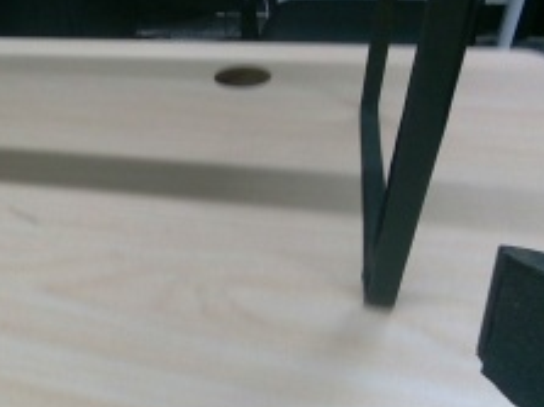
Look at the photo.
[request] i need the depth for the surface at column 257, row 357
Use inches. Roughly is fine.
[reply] Roughly 12 in.
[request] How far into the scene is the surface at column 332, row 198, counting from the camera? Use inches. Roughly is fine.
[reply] Roughly 17 in.
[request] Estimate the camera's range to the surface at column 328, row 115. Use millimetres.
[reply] Roughly 540 mm.
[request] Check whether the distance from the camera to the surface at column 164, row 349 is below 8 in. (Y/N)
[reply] N.
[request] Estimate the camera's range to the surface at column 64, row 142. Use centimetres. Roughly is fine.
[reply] Roughly 48 cm.
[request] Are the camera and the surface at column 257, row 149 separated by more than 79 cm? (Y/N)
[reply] N.
